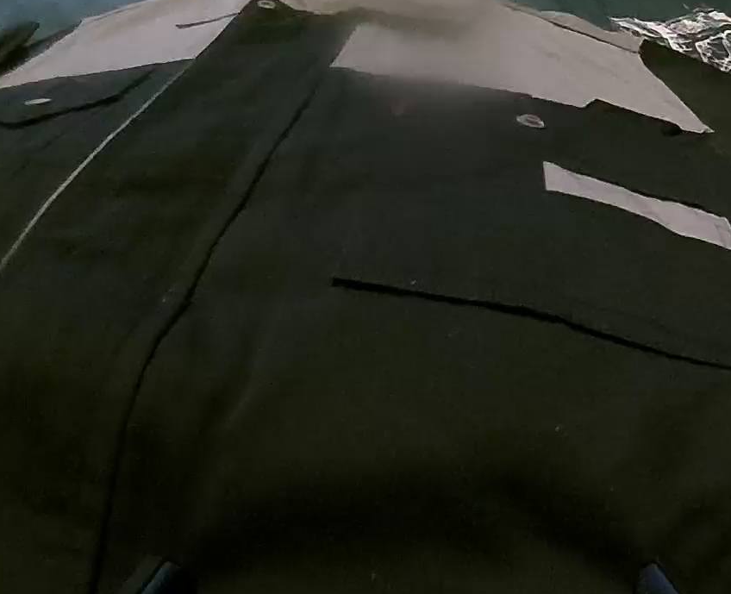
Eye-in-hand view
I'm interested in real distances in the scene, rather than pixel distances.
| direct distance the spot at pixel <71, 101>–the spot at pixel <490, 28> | 240 mm |
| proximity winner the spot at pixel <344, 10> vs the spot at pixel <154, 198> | The spot at pixel <154, 198> |
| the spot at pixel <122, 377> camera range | 119 mm |
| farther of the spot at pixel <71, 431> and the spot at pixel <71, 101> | The spot at pixel <71, 101> |
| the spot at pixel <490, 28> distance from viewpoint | 302 mm |
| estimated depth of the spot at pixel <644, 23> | 302 mm |
